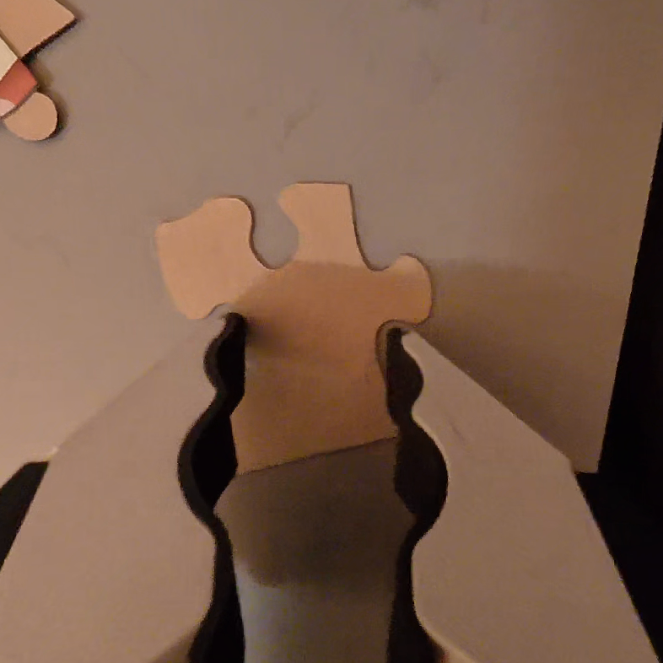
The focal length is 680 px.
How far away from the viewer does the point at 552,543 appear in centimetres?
8.0

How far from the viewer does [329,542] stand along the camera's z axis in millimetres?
149

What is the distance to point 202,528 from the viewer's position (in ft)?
0.269

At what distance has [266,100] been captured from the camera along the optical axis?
0.162m

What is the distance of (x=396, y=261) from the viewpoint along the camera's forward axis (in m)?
0.160

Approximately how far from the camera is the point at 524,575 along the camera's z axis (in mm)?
76

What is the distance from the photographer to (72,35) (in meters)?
0.161

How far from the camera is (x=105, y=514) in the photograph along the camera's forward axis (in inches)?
3.32
